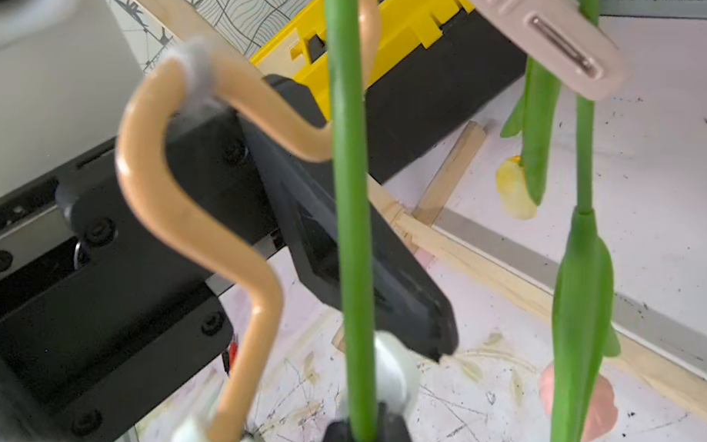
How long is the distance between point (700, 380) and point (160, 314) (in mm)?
344

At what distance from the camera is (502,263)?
0.489m

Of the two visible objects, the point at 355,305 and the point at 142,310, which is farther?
the point at 142,310

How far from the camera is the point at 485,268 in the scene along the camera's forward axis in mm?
441

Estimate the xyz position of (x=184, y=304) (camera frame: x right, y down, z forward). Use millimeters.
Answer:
(-51, 23, 162)

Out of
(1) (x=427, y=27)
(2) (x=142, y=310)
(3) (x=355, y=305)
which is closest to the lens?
(3) (x=355, y=305)

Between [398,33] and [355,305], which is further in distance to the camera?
[398,33]

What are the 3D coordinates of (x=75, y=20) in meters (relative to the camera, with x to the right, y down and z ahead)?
(-0.065, -0.044, 0.116)

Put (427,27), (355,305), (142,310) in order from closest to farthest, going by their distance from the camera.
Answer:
1. (355,305)
2. (142,310)
3. (427,27)

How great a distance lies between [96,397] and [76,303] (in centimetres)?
2.5

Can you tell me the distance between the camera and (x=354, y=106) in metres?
0.072

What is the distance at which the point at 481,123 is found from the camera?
58.8cm

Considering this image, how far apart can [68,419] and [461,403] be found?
0.360 metres

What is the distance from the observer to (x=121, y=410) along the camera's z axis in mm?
155

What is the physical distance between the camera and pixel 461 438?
43.8 cm

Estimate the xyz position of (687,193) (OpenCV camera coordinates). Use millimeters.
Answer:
(267, -22, 411)

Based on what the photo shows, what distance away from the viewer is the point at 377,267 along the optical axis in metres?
0.118

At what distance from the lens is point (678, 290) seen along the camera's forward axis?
385 mm

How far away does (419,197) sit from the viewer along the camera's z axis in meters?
0.595

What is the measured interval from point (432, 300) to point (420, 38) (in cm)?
43.0

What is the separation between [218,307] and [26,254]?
0.177 feet

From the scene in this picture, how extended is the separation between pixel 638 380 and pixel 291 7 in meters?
0.613
